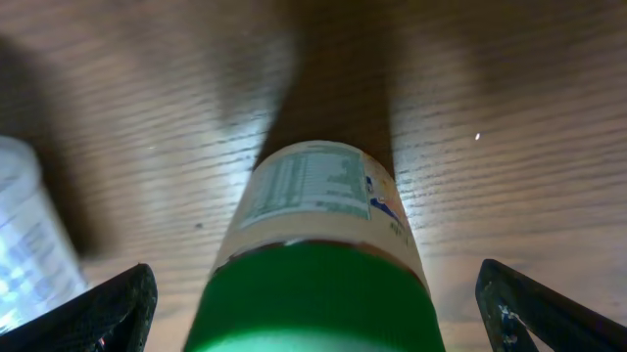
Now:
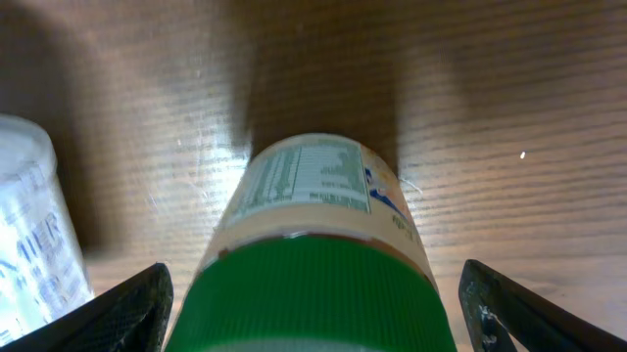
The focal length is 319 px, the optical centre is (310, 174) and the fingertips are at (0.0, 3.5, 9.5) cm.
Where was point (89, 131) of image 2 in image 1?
[70, 143]
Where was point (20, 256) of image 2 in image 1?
[11, 261]
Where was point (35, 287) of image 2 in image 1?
[29, 287]
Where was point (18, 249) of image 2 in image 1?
[10, 255]
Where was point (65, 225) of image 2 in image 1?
[56, 229]
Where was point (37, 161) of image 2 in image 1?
[20, 176]
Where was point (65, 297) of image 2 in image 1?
[60, 295]
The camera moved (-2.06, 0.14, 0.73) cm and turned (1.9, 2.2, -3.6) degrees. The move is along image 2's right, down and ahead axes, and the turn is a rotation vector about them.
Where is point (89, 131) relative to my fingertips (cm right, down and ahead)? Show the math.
In image 1: (70, 143)
Lens distortion: small
Corrected for the turn = (70, 143) rotated by (-1.9, -2.2, 3.6) degrees = (53, 137)
Disparity in x = 53 - 89 = -36 px
Pixels from centre = 53 - 310 = -257 px
Depth = (focal length * move right - pixels from centre * move ahead) / disparity = (319 * (-2.06) - (-257) * 0.73) / (-36) = (-657.14 - (-187.61)) / (-36) = -469.53 / (-36) = 13.0 cm
Right of the camera = (x - centre x) * depth / focal length = (89 - 310) * 13.0 / 319 = -9.0 cm
Down from the camera = (y - centre y) * depth / focal length = (131 - 174) * 13.0 / 319 = -1.8 cm
Offset = (right, down, depth) - fingertips = (-9.0, -1.8, 13.0) - (0.0, 3.5, 9.5) = (-9.0, -5.3, 3.5) cm
Between the fingers? no
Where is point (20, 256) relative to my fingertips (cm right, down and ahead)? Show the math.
In image 1: (11, 261)
Lens distortion: small
Corrected for the turn = (11, 261) rotated by (-1.9, -2.2, 3.6) degrees = (-21, 256)
Disparity in x = -21 - 20 = -41 px
Pixels from centre = -21 - 310 = -331 px
Depth = (focal length * move right - pixels from centre * move ahead) / disparity = (319 * (-2.06) - (-331) * 0.73) / (-41) = (-657.14 - (-241.63)) / (-41) = -415.51 / (-41) = 10.1 cm
Right of the camera = (x - centre x) * depth / focal length = (20 - 310) * 10.1 / 319 = -9.2 cm
Down from the camera = (y - centre y) * depth / focal length = (256 - 174) * 10.1 / 319 = 2.6 cm
Offset = (right, down, depth) - fingertips = (-9.2, 2.6, 10.1) - (0.0, 3.5, 9.5) = (-9.2, -0.9, 0.6) cm
Between the fingers? no
